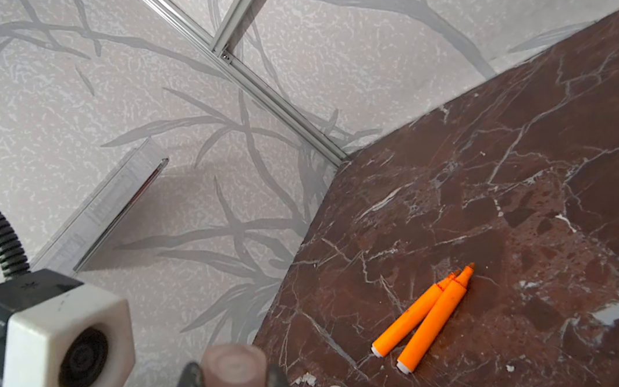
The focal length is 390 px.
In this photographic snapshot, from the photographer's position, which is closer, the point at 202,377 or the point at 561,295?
the point at 202,377

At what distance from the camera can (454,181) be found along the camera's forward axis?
56.8 centimetres

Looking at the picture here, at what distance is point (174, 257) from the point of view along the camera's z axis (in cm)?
76.3

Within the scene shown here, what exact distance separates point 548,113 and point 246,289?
58.3 cm

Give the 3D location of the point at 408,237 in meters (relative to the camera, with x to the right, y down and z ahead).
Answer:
(0.123, 0.053, 0.573)

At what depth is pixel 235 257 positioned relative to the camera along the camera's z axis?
32.77 inches

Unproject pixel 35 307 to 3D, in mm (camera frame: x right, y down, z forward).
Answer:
(-84, 33, 109)

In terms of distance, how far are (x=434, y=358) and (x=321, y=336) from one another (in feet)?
0.66

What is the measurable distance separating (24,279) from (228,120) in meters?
0.79

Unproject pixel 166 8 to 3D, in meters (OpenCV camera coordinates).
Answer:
(-0.333, -0.402, 0.836)

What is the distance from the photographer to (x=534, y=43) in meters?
0.62

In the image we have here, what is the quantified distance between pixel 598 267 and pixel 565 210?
0.220 feet

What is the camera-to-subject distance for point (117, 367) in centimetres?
12.3

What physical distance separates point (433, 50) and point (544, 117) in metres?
0.25

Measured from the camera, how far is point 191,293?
0.77m

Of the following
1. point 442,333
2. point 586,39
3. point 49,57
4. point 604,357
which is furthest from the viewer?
point 49,57

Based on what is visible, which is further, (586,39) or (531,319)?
(586,39)

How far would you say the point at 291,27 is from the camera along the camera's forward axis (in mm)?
775

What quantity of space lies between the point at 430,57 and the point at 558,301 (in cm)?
46.0

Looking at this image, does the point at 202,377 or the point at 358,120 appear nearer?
the point at 202,377

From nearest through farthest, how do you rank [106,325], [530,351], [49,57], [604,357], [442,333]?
[106,325] < [604,357] < [530,351] < [442,333] < [49,57]

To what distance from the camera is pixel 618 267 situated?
0.35 m

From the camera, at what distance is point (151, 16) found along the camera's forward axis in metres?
0.84
